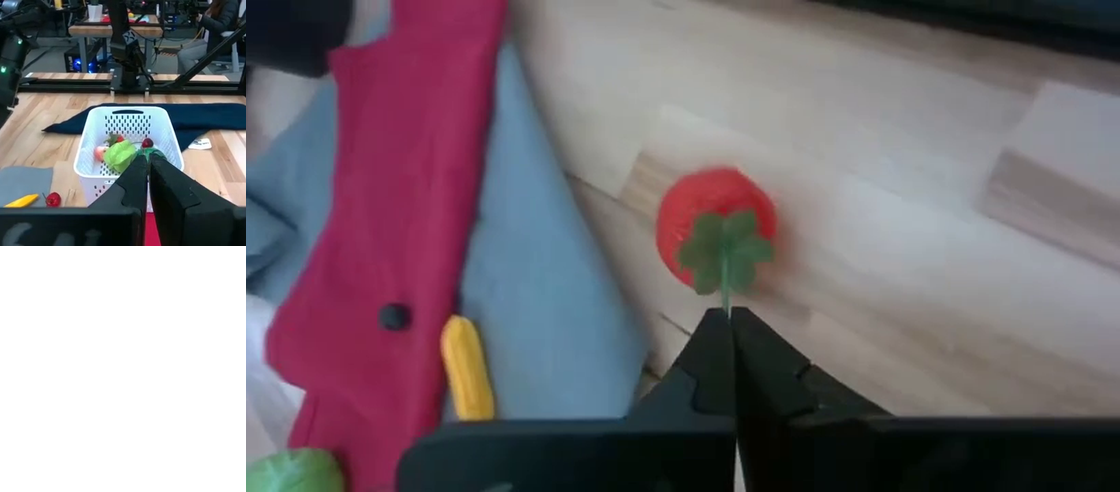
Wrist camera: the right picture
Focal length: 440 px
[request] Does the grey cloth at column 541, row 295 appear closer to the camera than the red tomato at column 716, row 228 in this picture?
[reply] no
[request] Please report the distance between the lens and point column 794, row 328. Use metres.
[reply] 0.146 metres
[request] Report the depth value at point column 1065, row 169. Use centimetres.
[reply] 11.6 centimetres
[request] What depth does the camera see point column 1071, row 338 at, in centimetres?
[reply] 11.2 centimetres
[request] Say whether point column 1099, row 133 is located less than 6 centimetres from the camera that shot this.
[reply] no
